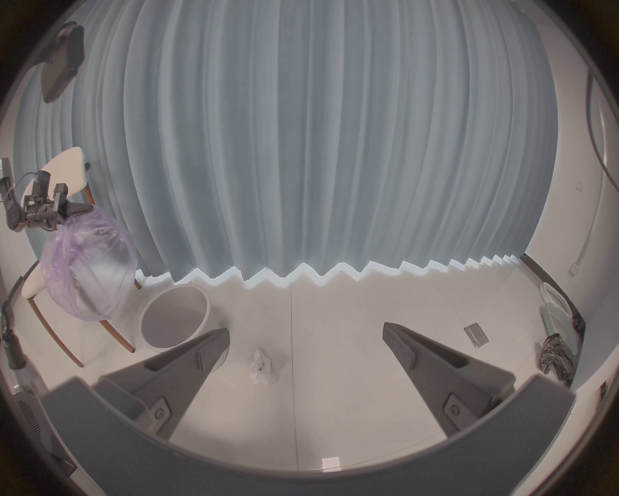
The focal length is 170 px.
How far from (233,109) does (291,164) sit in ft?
0.892

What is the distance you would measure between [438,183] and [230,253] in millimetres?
1011

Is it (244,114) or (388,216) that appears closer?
(244,114)

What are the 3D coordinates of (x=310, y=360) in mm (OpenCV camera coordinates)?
(6, 359, 478)

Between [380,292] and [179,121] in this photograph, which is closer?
[179,121]

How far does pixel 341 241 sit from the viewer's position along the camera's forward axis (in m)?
0.724

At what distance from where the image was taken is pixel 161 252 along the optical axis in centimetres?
63.3

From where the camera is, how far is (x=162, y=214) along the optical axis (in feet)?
1.915

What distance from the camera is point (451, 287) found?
69.5 cm

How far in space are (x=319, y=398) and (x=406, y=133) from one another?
2.904ft

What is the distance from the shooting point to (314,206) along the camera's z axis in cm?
64.1

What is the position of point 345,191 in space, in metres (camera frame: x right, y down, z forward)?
(0.135, -0.208, 0.583)

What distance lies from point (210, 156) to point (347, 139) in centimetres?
52.0

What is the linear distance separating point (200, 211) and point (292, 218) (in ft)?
1.265

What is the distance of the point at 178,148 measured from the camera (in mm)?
442

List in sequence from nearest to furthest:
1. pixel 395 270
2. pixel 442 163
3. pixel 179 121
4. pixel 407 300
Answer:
pixel 179 121 → pixel 442 163 → pixel 407 300 → pixel 395 270

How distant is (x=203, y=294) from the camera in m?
0.410

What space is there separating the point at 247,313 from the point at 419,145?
3.010ft

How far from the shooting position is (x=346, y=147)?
1.608ft

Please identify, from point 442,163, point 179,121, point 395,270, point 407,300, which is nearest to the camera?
point 179,121

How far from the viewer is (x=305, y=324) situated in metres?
0.585

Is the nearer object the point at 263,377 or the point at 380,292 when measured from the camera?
the point at 263,377

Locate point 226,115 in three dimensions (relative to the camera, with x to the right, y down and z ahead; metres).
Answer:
(-0.259, -0.420, 0.405)
